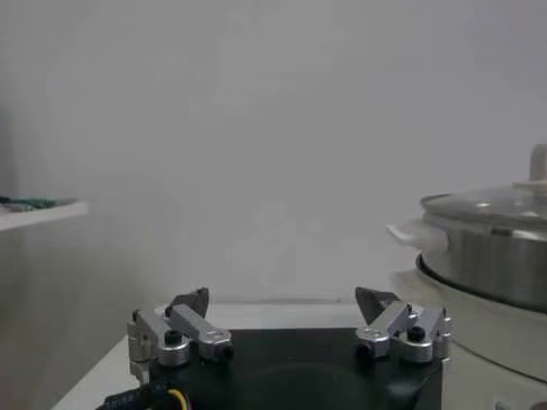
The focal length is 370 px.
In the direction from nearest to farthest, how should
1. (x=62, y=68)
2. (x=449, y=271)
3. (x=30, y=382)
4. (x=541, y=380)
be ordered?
1. (x=541, y=380)
2. (x=449, y=271)
3. (x=62, y=68)
4. (x=30, y=382)

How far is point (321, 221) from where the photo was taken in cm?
69.5

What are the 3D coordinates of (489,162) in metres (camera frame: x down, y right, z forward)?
(-0.077, 0.389, 0.665)

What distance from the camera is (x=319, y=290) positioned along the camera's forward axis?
71.1 cm

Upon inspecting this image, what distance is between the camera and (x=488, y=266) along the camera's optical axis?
0.301 meters

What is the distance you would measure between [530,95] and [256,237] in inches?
21.66

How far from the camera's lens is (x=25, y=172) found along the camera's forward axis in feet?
2.371

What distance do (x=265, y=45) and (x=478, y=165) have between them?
0.442 meters

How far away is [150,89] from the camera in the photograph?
2.261 ft

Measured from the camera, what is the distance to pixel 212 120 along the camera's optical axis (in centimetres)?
68.8

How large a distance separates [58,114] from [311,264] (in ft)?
1.891

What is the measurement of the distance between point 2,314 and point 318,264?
675 mm

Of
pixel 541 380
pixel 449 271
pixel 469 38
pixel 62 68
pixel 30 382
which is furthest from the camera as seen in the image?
pixel 30 382

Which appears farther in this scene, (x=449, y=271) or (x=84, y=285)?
(x=84, y=285)

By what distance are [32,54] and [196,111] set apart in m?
0.346

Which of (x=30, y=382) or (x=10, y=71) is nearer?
(x=10, y=71)

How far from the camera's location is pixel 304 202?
693mm

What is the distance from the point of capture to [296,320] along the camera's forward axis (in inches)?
24.75

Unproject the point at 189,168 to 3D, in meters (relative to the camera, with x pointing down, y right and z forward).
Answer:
(-0.069, -0.161, 0.701)

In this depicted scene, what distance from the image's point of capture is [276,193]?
27.36 inches

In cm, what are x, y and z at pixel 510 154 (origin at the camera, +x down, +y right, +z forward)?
(-9.1, 42.5, 66.2)

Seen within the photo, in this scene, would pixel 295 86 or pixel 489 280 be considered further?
pixel 295 86

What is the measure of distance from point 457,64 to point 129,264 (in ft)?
2.355
